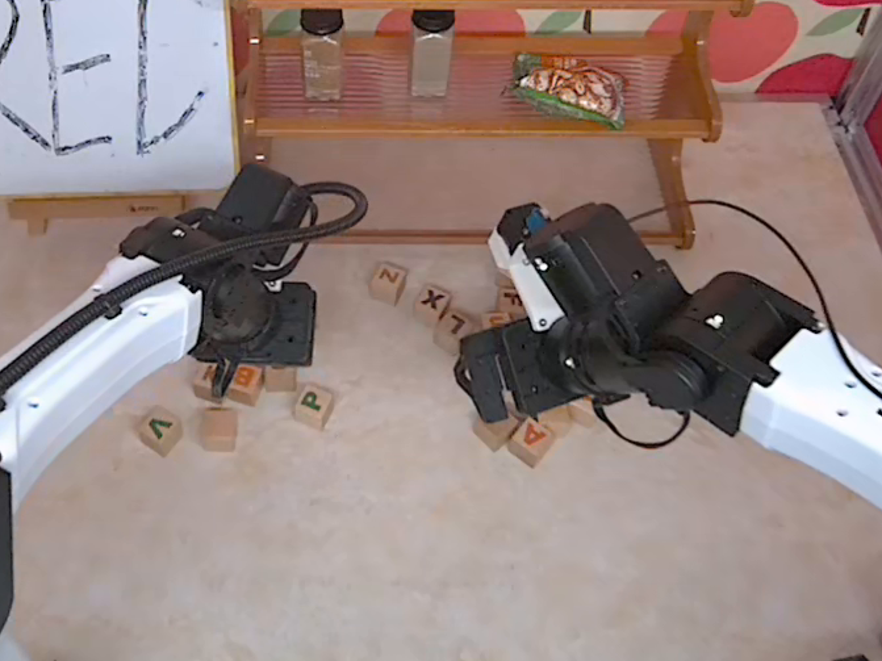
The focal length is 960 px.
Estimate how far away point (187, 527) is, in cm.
88.3
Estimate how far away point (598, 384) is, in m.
0.64
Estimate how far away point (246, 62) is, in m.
1.02
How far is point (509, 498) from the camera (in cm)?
90.5
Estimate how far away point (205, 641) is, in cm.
82.6
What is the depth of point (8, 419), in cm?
48.2
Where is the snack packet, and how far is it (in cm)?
(597, 90), 95.3 cm
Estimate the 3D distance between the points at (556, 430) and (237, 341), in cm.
36.5
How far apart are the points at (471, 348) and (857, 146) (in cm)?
80.6
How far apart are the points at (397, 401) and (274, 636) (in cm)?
24.9
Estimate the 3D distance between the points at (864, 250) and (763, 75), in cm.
26.7
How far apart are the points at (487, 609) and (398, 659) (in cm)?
8.9
